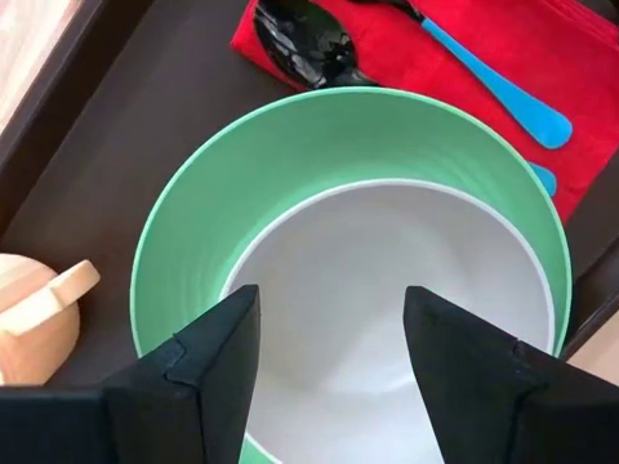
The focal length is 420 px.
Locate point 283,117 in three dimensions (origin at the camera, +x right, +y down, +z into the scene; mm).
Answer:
(-14, -59, 218)

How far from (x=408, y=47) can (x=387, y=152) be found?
0.197ft

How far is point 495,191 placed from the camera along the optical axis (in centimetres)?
24.3

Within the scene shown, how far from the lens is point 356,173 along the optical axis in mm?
249

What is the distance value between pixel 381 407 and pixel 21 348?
0.663 ft

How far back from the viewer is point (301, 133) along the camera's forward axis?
0.228m

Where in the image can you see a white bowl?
[397, 297]

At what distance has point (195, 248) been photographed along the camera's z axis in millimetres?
244

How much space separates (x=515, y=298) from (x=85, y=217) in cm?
25.5

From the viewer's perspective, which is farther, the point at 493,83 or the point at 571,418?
the point at 493,83

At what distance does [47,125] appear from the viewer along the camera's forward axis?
23.2 cm

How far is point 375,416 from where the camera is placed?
25.7 centimetres

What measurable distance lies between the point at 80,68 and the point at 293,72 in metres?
0.117

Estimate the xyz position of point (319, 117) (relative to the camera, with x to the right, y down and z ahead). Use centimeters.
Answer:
(0.5, -6.1, 22.3)

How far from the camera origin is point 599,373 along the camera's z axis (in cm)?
30.1

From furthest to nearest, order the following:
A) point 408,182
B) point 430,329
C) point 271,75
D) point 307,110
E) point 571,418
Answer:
point 271,75 > point 307,110 > point 408,182 > point 430,329 > point 571,418

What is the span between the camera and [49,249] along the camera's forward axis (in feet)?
0.848
